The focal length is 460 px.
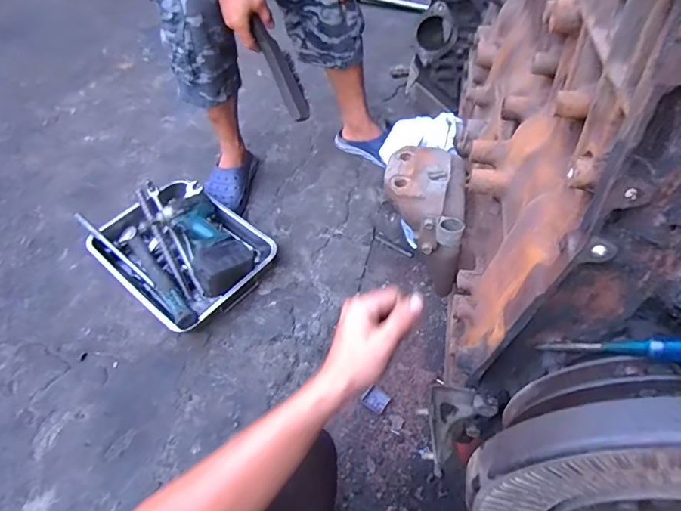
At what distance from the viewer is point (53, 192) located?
49.66 inches

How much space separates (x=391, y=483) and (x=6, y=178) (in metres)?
1.32

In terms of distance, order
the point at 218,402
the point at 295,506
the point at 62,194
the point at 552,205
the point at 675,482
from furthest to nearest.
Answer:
the point at 62,194, the point at 218,402, the point at 295,506, the point at 552,205, the point at 675,482

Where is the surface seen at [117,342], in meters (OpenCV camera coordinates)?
(-0.477, 0.187, 0.975)

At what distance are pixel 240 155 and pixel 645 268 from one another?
1.00 meters

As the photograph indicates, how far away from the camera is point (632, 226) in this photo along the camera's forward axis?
0.34m

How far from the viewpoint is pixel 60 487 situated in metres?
0.80

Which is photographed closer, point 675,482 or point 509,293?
point 675,482

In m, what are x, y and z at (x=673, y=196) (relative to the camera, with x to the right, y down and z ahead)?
(0.227, -0.040, 0.320)

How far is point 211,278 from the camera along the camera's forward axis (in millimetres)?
934

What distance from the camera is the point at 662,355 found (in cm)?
34.6

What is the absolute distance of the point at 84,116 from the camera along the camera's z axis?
146.3 cm

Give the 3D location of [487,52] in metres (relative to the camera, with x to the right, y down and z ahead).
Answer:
(0.276, -0.380, 0.874)

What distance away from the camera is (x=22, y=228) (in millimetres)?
1192

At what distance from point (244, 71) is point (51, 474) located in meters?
1.28

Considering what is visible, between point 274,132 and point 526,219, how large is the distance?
1039 millimetres

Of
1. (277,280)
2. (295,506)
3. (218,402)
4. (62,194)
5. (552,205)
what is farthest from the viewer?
(62,194)

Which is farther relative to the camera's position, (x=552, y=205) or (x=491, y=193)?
(x=491, y=193)

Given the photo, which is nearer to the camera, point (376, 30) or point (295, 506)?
point (295, 506)

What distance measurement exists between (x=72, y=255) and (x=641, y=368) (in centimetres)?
118.9

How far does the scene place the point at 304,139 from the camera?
4.472 feet

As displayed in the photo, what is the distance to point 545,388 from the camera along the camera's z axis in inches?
16.63

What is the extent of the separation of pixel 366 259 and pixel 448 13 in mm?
655
